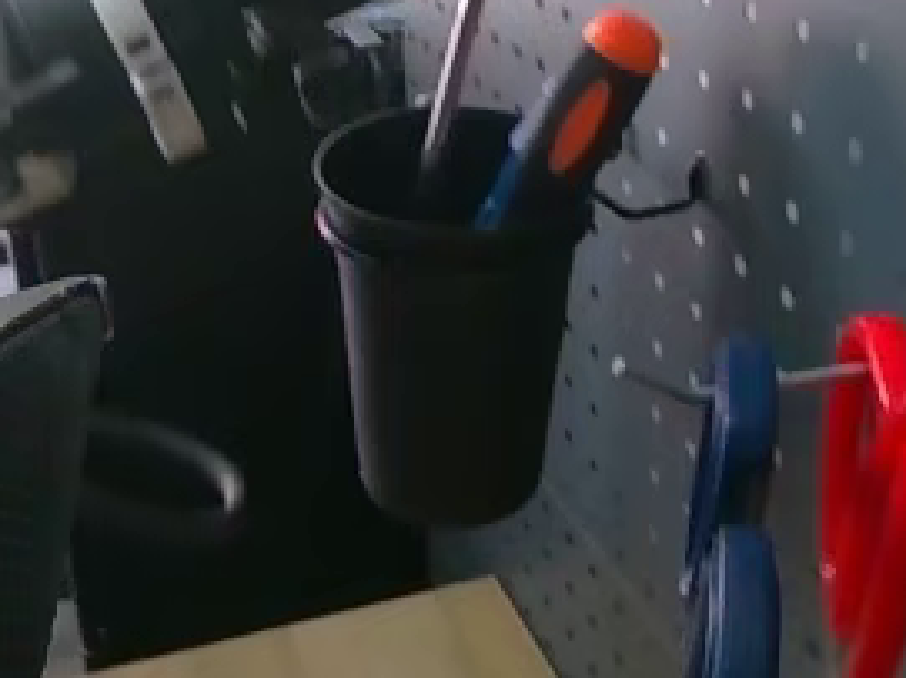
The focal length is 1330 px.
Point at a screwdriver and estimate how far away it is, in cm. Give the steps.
Position in the image: (576, 121)
Edge pixels: (510, 221), (646, 23)
Apparent size = sqrt((646 - 510)^2 + (221 - 23)^2) = 240 px
Physical size ≈ 6.6 cm
Distance from the camera = focal length * physical size / apparent size = 1330 * 6.6 / 240 = 36.6 cm
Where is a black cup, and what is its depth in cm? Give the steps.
Position in the image: (473, 439)
Edge pixels: (453, 128), (453, 526)
Apparent size = 526 - 128 = 398 px
Physical size ≈ 12.4 cm
Distance from the camera = focal length * physical size / apparent size = 1330 * 12.4 / 398 = 41.4 cm
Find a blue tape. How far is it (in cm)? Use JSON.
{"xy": [740, 602], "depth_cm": 25.6}
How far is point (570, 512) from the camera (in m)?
0.53
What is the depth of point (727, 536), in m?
0.26
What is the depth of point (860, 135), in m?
0.31
